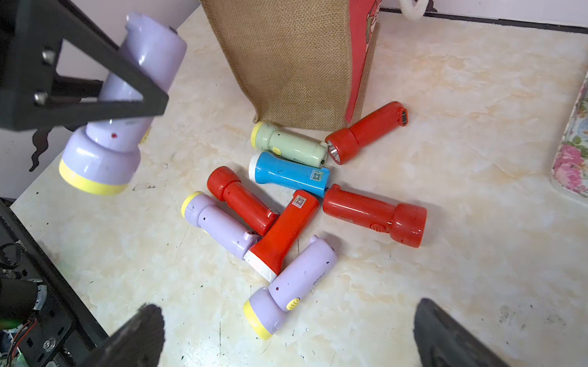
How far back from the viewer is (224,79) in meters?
0.546

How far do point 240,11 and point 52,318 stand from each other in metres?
0.485

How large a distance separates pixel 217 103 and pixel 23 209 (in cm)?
44.3

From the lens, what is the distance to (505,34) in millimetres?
429

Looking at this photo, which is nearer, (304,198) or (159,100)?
(159,100)

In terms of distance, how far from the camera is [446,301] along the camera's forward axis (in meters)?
0.295

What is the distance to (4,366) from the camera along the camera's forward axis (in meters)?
0.371

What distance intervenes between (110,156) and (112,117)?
3.2 centimetres

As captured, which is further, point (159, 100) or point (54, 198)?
point (54, 198)

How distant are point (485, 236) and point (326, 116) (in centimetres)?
25.7

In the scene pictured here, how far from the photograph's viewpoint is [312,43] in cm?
30.2

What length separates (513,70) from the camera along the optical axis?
397 millimetres

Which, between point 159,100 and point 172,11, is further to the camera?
point 172,11

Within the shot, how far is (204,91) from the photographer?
1.780ft

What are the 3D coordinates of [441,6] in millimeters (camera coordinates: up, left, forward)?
(327, -291, 500)

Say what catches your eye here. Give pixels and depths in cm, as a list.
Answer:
- lilac flashlight (103, 151): 17.7 cm
- tan burlap tote bag (288, 49): 32.1 cm

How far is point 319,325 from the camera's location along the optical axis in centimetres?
31.4

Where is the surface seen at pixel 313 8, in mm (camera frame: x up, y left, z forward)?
(177, -21, 271)
